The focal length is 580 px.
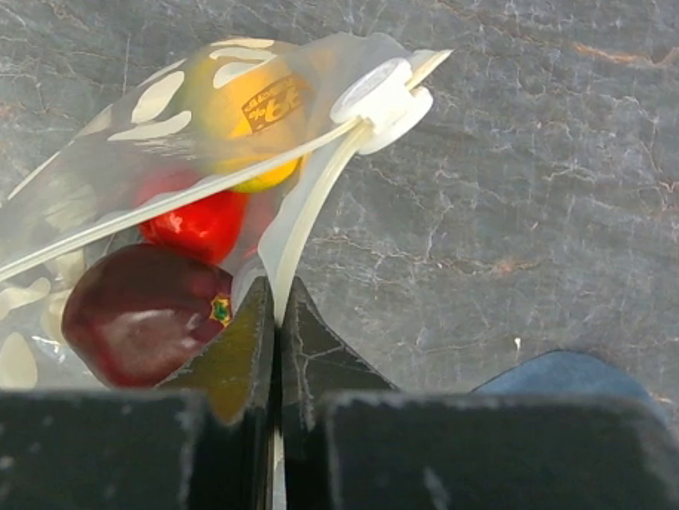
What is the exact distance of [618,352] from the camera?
467 millimetres

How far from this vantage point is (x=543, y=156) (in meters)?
0.429

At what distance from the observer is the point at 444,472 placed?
0.109ft

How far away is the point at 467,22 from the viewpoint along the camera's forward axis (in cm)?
40.0

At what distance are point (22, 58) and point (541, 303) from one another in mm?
387

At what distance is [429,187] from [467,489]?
38.1cm

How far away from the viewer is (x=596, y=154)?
1.450 feet

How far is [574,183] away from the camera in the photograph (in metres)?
0.439

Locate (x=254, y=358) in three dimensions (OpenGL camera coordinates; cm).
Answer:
(-1.4, -1.6, -9.3)

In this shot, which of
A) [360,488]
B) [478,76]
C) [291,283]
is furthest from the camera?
[478,76]

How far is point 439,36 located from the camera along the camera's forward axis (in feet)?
1.297

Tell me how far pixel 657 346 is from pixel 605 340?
0.048 m

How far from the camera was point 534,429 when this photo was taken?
35mm

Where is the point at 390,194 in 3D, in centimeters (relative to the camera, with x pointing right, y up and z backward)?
(3.4, 4.1, -39.8)

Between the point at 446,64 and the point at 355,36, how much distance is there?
72 millimetres

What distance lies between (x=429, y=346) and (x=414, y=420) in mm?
392

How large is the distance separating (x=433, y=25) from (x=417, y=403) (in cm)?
39.9

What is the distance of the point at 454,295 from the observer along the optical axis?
420mm

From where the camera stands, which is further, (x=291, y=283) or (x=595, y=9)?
(x=595, y=9)

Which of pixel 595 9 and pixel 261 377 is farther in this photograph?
pixel 595 9

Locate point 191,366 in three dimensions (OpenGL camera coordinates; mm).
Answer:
(-23, -17, -89)

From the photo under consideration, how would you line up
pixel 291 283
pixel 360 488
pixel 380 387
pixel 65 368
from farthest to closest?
pixel 65 368, pixel 291 283, pixel 380 387, pixel 360 488

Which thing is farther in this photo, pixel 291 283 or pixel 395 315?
pixel 395 315
